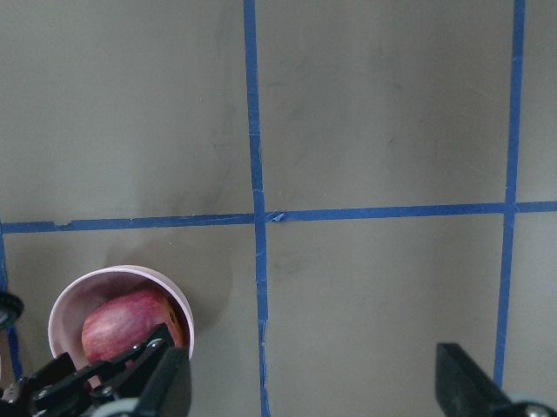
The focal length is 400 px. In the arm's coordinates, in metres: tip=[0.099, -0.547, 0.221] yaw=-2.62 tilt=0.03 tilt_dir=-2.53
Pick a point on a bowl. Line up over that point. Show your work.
Bowl: at (78, 292)
Spot straight below the gripper: (288, 248)
Gap right in the image ≈ -0.178 m
Gap up in the image ≈ -0.026 m
Image right, in the arm's axes = (cos(yaw), sin(yaw)) = (cos(-2.62), sin(-2.62)) = (-0.867, -0.498)
Image up, in the arm's axes = (-sin(yaw), cos(yaw)) = (0.498, -0.867)
Move = gap right * image right + gap up * image up = -0.178 * (-0.867, -0.498) + (-0.026) * (0.498, -0.867) = (0.141, 0.111) m
Goal = tip + move = (0.099, -0.547) + (0.141, 0.111) = (0.240, -0.436) m
Distance to move = sqrt(0.141^2 + 0.111^2) = 0.179 m
Lined up already (within 0.02 m)? 0.179 >= 0.02, so no
